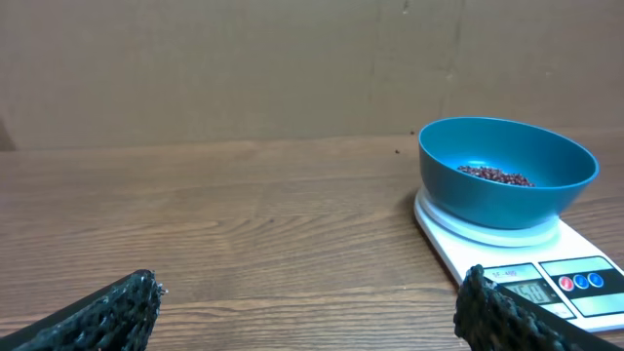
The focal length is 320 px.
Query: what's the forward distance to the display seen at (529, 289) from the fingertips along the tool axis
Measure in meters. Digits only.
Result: 0.136
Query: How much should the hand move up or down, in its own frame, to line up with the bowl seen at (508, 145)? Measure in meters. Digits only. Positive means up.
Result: -0.067
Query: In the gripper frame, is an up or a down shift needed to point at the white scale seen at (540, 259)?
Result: down
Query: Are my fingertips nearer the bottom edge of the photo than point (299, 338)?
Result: no
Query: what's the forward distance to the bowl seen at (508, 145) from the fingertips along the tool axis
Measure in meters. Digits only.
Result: 0.303
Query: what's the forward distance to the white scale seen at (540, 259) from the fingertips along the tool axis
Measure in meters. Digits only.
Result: 0.165
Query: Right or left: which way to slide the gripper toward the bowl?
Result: right
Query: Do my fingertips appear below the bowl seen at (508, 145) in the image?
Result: yes
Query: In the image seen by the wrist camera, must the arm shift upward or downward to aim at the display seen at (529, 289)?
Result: down
